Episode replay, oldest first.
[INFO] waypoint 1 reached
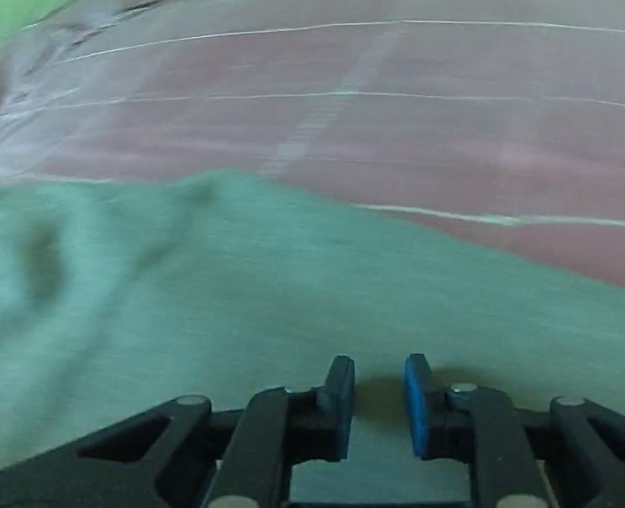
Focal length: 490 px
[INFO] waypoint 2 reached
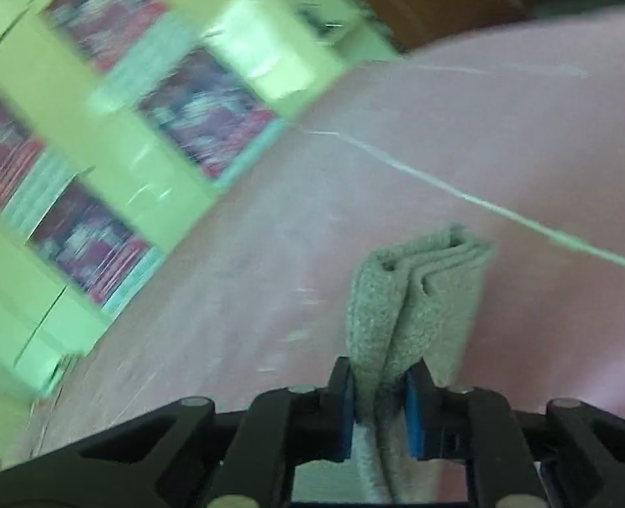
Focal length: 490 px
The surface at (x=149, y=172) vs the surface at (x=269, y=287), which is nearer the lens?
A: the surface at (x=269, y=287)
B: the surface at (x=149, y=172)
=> A
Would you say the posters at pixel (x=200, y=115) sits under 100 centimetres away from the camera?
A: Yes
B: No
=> B
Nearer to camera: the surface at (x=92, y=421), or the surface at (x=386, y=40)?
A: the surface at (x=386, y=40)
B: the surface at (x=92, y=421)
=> B
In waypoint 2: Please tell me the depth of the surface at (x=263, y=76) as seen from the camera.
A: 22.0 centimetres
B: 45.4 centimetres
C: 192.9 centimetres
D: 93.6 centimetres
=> C
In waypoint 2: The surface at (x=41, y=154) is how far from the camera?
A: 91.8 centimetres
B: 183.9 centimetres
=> B
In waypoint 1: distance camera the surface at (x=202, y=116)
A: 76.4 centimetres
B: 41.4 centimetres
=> B
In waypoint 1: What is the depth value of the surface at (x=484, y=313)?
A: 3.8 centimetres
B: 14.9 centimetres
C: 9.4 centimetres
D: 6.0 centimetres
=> B
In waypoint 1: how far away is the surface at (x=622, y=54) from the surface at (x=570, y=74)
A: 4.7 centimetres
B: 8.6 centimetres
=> B
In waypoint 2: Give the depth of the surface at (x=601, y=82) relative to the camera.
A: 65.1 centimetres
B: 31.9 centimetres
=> B
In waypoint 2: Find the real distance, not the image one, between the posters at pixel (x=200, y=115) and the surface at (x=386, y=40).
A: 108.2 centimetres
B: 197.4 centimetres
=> A
